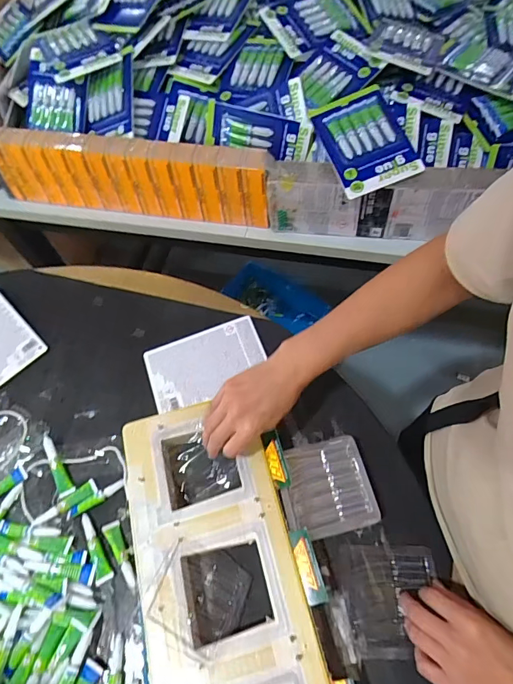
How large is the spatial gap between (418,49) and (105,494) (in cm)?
81.6

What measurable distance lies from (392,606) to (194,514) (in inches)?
9.33

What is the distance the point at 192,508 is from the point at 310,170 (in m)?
0.489

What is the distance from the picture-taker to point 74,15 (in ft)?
2.630

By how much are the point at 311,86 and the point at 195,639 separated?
765mm

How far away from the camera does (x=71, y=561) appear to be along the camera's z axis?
0.498 metres

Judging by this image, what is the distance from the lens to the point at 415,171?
1.972ft

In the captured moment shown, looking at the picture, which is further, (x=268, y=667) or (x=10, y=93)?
(x=10, y=93)

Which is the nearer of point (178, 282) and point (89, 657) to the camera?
point (89, 657)

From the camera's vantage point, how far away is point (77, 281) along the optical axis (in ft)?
2.348

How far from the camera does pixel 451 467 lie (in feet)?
1.471

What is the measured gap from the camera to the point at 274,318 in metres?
1.574

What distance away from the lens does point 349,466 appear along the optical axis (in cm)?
51.6

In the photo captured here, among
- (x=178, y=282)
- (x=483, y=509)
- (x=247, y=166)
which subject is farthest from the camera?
(x=178, y=282)

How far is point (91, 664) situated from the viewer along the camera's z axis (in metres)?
0.446

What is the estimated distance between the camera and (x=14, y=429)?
591 millimetres

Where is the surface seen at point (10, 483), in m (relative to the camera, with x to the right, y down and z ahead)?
(-0.318, 0.183, 0.549)

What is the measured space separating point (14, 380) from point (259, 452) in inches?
15.19

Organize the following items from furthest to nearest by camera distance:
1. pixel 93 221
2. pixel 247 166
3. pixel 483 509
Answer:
1. pixel 93 221
2. pixel 247 166
3. pixel 483 509

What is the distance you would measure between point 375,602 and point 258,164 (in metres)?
0.587

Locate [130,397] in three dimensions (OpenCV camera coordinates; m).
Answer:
(-0.179, 0.079, 0.604)

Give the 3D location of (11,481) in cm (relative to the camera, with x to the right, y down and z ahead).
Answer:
(-31.8, 18.0, 55.0)

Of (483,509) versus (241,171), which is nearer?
(483,509)
